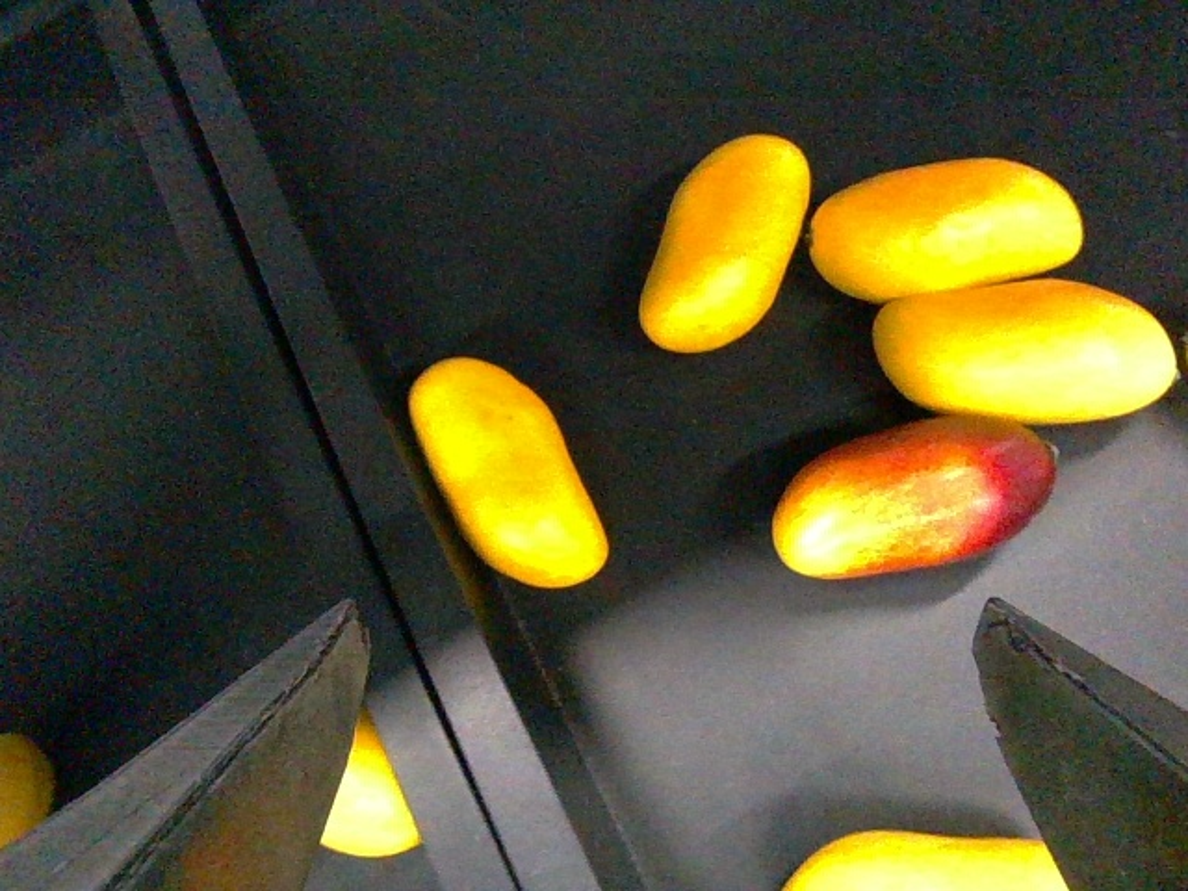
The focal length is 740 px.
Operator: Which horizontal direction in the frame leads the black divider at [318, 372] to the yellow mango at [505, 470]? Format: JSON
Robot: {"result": "right"}
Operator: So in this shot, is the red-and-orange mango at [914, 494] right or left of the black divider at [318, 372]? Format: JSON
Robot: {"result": "right"}
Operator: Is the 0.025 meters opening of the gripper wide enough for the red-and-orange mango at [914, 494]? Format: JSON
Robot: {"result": false}
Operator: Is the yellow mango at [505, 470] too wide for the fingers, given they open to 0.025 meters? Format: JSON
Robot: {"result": true}
